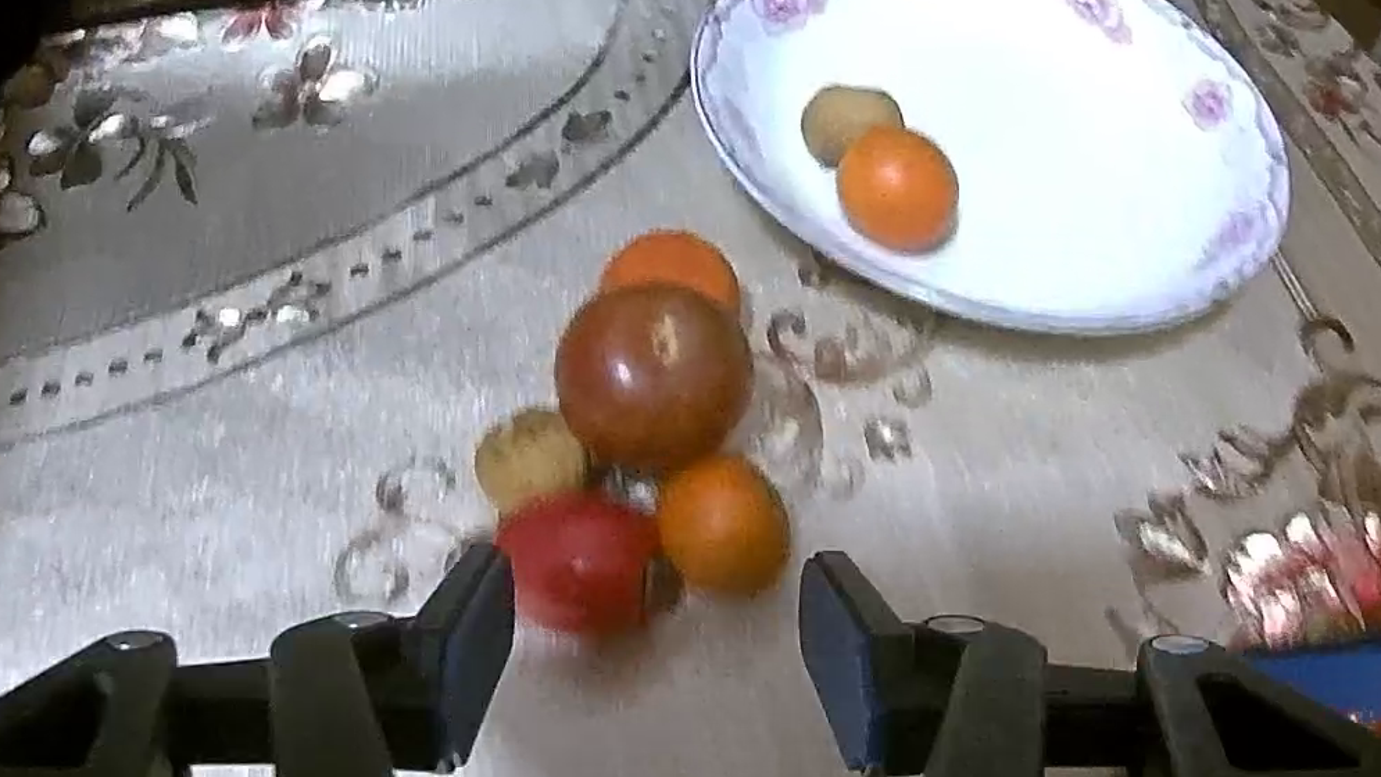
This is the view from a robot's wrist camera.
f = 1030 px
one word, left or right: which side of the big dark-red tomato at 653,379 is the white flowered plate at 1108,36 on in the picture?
right
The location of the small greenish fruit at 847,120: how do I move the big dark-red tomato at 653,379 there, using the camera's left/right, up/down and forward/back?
right: 5.3 cm; up: 6.7 cm; forward: 7.3 cm
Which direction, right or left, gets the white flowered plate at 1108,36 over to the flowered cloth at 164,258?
left
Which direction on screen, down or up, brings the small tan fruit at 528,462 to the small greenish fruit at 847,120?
up
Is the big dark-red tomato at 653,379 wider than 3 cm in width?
yes
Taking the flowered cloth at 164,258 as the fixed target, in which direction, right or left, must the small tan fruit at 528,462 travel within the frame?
left
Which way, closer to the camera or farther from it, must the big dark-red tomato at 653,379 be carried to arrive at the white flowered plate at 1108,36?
farther
